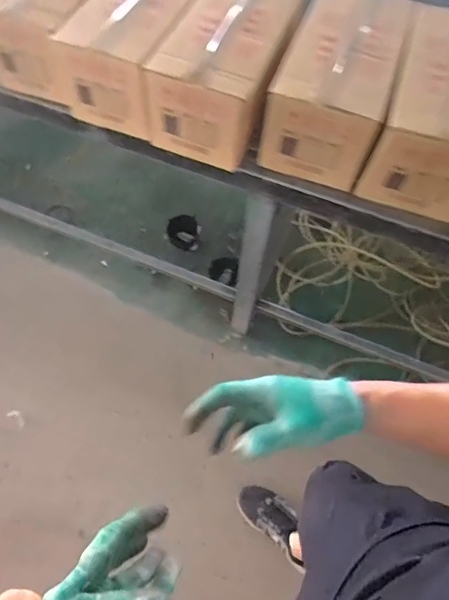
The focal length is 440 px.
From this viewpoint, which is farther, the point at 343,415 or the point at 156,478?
the point at 156,478

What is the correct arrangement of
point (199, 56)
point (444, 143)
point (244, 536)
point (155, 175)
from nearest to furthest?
point (444, 143) < point (199, 56) < point (244, 536) < point (155, 175)

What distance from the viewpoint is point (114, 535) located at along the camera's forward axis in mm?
295

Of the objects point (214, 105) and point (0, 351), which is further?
point (0, 351)

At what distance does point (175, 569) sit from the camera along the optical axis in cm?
31.6

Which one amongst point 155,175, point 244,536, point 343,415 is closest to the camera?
point 343,415

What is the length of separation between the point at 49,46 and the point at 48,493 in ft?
3.80

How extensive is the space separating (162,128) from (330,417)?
60.4 centimetres

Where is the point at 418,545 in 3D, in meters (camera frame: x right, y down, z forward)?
(0.221, 0.280, 0.528)

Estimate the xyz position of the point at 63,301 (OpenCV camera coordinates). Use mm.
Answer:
(-564, 3, 1527)

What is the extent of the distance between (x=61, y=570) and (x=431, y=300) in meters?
1.37

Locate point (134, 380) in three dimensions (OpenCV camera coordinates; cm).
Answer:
(-28.8, 25.6, 140.9)

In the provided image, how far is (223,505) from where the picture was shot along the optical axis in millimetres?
1292

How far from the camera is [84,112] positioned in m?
0.86

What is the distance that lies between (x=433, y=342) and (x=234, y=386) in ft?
3.96

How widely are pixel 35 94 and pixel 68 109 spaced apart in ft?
0.25

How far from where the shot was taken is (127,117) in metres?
0.83

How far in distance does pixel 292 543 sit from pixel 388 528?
0.67m

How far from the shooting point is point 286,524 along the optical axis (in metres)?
1.22

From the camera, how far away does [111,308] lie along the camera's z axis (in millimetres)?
1531

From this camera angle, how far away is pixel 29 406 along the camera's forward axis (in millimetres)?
1388

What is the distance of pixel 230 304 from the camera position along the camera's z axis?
60.79 inches
